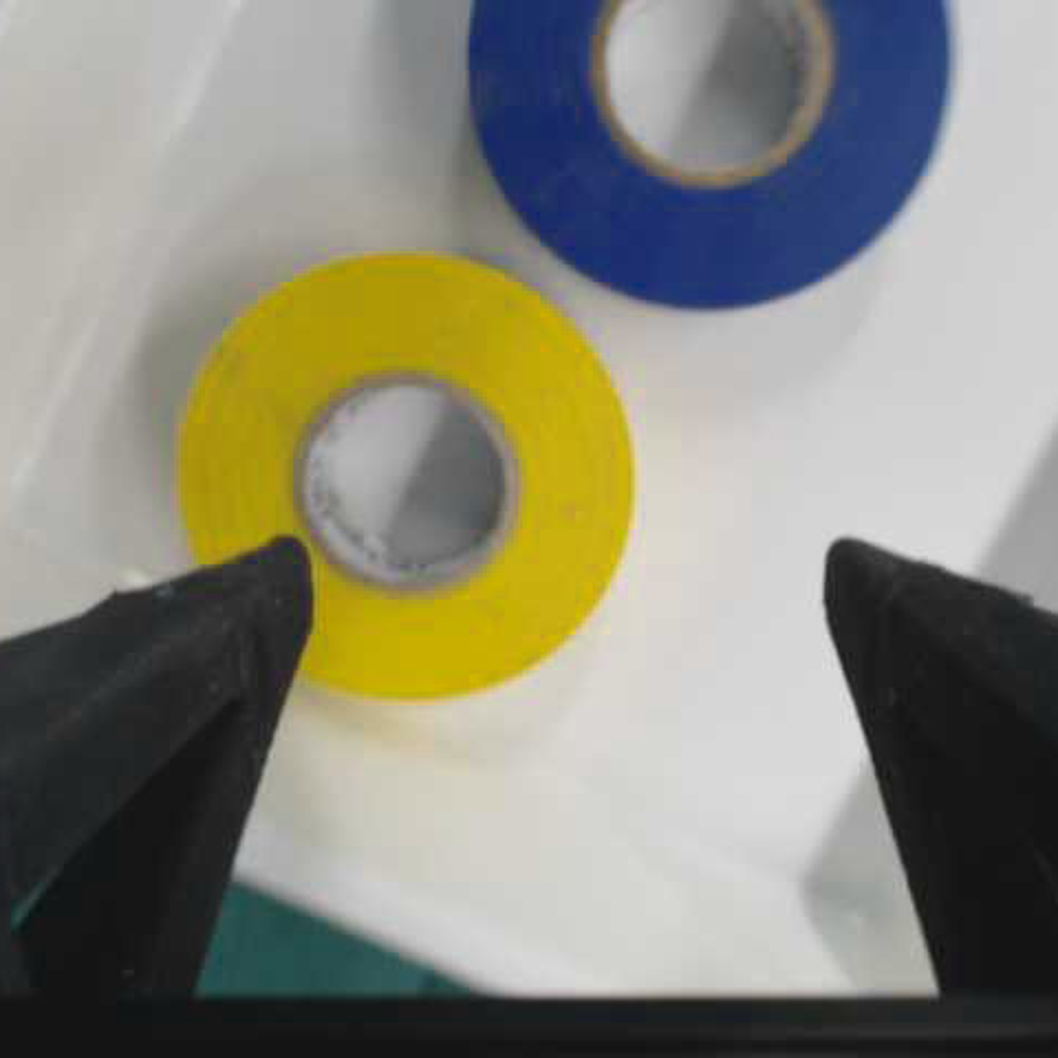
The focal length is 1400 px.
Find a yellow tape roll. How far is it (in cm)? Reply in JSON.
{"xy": [435, 318], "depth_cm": 22.4}
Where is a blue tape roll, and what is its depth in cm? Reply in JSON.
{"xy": [666, 241], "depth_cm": 22.2}
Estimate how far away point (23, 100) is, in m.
0.20
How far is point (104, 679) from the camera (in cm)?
11.4
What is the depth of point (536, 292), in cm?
24.2
